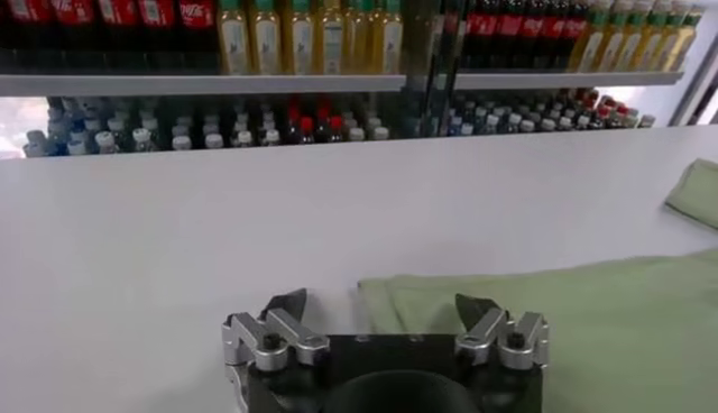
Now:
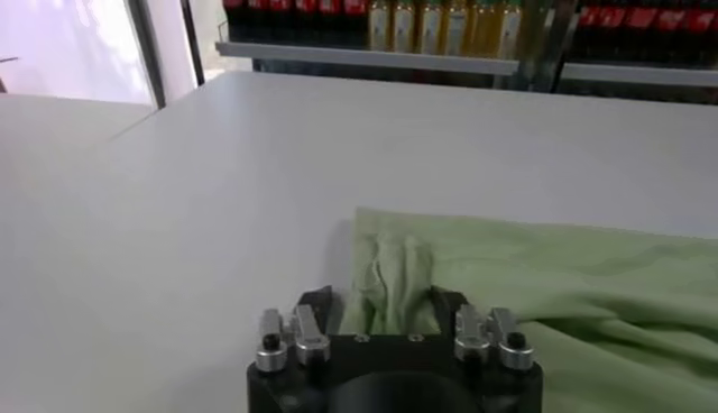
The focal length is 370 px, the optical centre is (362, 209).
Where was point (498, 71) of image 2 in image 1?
[385, 87]
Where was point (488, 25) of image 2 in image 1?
[366, 36]
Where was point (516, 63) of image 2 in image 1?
[403, 77]
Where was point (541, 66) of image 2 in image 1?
[433, 81]
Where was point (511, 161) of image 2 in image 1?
[586, 310]
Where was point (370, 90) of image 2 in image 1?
[289, 182]
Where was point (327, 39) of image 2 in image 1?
[163, 64]
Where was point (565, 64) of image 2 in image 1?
[457, 75]
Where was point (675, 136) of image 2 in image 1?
[684, 194]
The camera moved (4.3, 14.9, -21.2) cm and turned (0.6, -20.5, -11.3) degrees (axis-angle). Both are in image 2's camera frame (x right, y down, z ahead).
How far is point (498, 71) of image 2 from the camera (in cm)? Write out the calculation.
Same point in image 1: (385, 87)
Lens distortion: small
Without the rotation = (385, 87) rotated by (-0.6, 20.5, 11.3) degrees = (553, 100)
Shift in x = 553 - 498 = 55 px
Pixels from centre = 553 - 362 = 191 px
Depth = (focal length × move right - pixels from centre × move ahead) / shift = (370 × 4.3 - 191 × (-21.2)) / 55 = (1591 - (-4049.2)) / 55 = 5640.2 / 55 = 102.5 cm
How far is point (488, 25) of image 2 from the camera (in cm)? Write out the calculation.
Same point in image 1: (366, 36)
Lens distortion: small
Without the rotation = (366, 36) rotated by (-0.6, 20.5, 11.3) degrees = (542, 44)
Shift in x = 542 - 488 = 54 px
Pixels from centre = 542 - 362 = 180 px
Depth = (focal length × move right - pixels from centre × move ahead) / shift = (370 × 4.3 - 180 × (-21.2)) / 54 = (1591 - (-3816)) / 54 = 5407 / 54 = 100.1 cm
